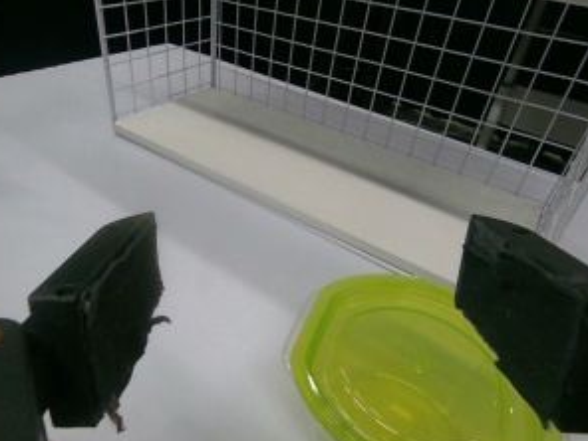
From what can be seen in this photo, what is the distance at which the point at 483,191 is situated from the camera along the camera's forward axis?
409 mm

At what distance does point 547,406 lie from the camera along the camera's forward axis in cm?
7.7

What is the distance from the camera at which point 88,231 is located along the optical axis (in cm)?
31.4

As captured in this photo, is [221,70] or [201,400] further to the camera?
[221,70]

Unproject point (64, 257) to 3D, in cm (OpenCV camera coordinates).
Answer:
(-16.0, 2.6, 29.0)

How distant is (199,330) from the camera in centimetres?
25.7

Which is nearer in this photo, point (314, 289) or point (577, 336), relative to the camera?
point (577, 336)

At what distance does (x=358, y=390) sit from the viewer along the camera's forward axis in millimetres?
175

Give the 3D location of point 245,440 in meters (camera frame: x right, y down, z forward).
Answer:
(-0.024, 0.107, 0.208)

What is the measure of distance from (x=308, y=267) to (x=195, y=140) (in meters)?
0.196

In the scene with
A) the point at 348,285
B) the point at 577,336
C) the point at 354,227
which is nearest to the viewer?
the point at 577,336

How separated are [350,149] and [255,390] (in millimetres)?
283

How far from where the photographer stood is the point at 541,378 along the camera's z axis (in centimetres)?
7.8

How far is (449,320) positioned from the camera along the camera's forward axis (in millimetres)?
202

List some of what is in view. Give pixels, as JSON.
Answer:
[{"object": "lid", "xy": [402, 382]}]

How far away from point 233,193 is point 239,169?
2.7cm

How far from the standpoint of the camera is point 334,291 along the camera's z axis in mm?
210
